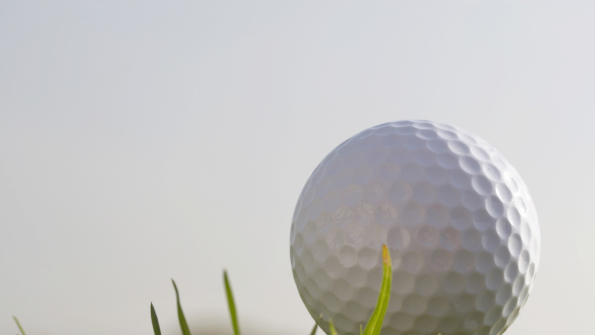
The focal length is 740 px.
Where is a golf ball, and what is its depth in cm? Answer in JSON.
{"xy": [424, 235], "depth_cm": 12.2}
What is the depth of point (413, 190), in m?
0.125
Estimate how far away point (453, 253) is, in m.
0.123
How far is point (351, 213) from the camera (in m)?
0.125
